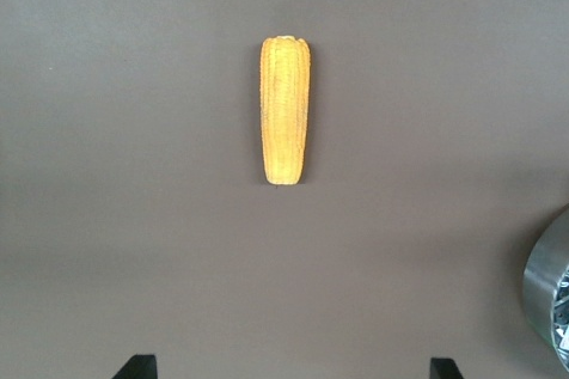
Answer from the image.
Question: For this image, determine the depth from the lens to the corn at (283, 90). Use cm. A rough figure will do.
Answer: 47 centimeters.

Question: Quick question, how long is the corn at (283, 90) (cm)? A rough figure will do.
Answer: 15 centimeters.

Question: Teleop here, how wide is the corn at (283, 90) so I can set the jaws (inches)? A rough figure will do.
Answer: 2 inches.

